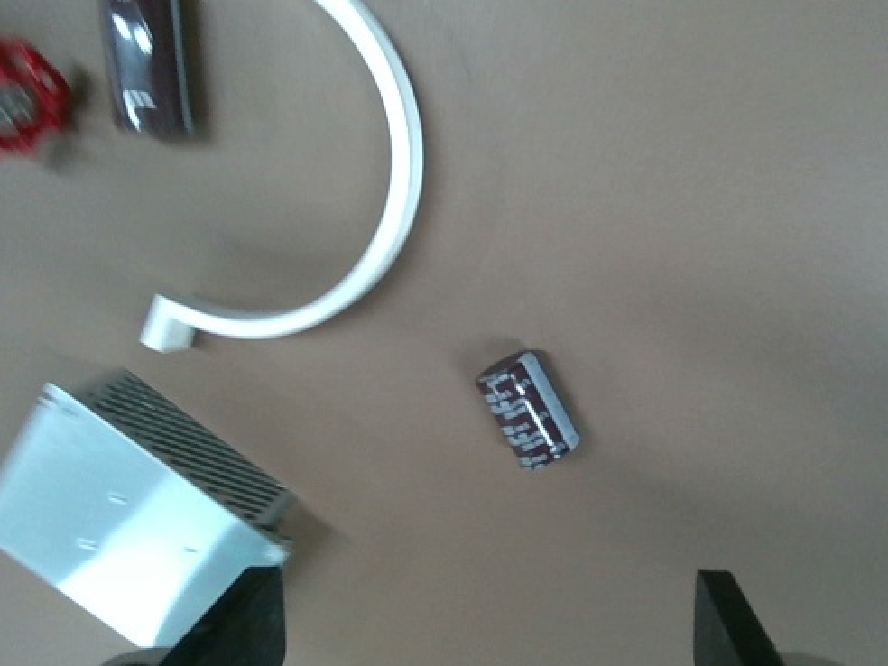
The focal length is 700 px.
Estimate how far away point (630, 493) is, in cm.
33.7
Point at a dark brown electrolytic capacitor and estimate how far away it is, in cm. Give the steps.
Position in the image: (139, 2)
Endpoints: (107, 58), (184, 49)
Size in pixels = √((184 - 107)² + (58 - 49)²) = 78 px
True size ≈ 3.0 cm
Distance = focal length · true size / size in pixels = 700 · 3.0 / 78 = 26.9 cm
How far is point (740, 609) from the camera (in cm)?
13.1
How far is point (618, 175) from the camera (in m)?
0.298
